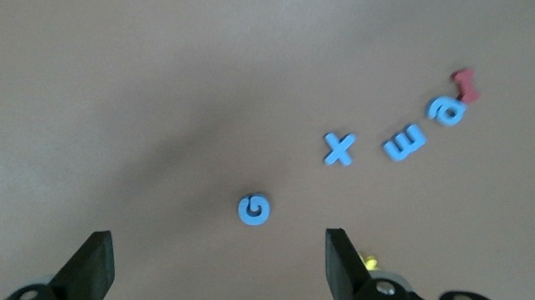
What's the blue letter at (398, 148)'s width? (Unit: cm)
2.3 centimeters.

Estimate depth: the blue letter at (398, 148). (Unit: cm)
36.3 centimeters.

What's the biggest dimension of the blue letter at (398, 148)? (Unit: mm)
41 millimeters.

